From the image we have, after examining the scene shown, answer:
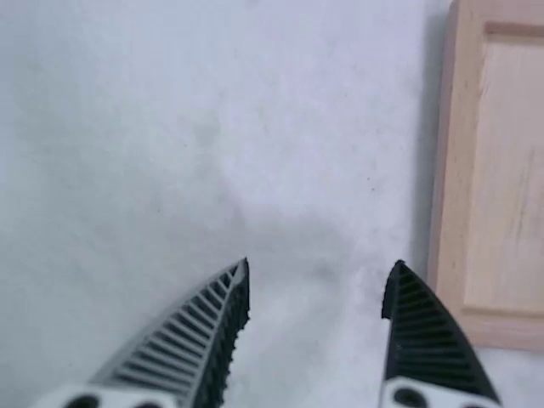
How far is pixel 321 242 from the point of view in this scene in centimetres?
15.0

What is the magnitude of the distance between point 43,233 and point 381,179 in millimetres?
138

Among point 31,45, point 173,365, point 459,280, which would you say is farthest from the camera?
point 31,45

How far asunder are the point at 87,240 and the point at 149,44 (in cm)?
8.3

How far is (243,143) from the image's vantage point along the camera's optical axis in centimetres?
15.3

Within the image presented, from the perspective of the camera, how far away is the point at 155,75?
0.16m

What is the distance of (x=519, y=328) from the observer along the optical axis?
144 millimetres

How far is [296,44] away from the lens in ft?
0.50

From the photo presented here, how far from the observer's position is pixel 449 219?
0.460ft

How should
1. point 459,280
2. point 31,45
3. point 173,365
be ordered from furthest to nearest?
point 31,45 → point 459,280 → point 173,365

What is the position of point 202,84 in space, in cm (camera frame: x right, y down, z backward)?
(-2.8, -4.8, -15.4)

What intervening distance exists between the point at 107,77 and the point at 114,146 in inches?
1.11

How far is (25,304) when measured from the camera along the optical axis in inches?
6.20

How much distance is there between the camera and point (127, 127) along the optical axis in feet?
0.51

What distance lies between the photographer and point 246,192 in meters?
0.15

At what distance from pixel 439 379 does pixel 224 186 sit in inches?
3.94

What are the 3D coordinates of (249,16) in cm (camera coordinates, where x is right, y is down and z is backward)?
(-0.9, -7.5, -15.3)

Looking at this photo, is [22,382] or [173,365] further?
[22,382]

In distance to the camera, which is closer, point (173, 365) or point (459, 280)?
point (173, 365)

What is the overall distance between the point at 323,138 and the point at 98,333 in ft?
0.39

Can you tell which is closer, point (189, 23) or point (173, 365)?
point (173, 365)

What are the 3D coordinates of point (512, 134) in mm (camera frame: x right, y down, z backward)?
(91, -26, -146)

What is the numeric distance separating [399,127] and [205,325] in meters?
0.10
